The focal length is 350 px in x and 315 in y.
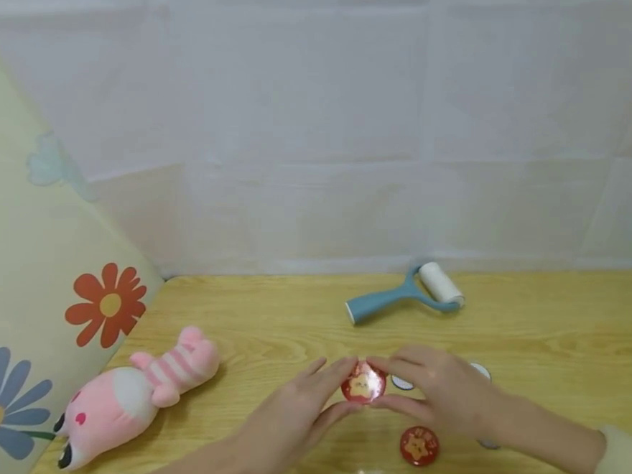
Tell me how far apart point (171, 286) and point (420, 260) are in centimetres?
48.9

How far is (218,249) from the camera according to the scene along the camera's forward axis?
27.94 inches

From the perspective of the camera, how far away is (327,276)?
2.331ft

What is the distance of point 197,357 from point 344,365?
9.53 inches

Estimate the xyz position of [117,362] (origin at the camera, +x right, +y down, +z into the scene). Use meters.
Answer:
(-0.310, 0.221, 0.629)

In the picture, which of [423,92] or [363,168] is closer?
[423,92]

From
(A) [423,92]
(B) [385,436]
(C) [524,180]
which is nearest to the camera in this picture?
(B) [385,436]

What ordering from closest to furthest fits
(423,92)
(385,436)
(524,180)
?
1. (385,436)
2. (423,92)
3. (524,180)

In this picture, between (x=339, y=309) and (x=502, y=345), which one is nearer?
(x=502, y=345)

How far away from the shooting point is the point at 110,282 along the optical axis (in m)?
0.63

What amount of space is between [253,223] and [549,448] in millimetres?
548

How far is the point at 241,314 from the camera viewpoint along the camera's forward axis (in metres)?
0.66

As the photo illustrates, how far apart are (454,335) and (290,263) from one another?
34.4 cm

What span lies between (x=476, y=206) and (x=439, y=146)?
5.54 inches

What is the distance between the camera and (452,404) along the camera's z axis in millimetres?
308

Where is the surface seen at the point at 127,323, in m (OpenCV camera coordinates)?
(-0.313, 0.162, 0.664)

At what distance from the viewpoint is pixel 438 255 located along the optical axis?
650 millimetres

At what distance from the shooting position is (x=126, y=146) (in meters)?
0.58

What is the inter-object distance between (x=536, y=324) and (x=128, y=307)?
2.306 ft

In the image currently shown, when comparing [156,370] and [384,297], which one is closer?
[156,370]

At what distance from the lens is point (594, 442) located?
10.34 inches

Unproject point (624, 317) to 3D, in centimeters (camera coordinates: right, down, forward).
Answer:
(53.5, 15.6, 52.7)

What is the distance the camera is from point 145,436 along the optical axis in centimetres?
50.1
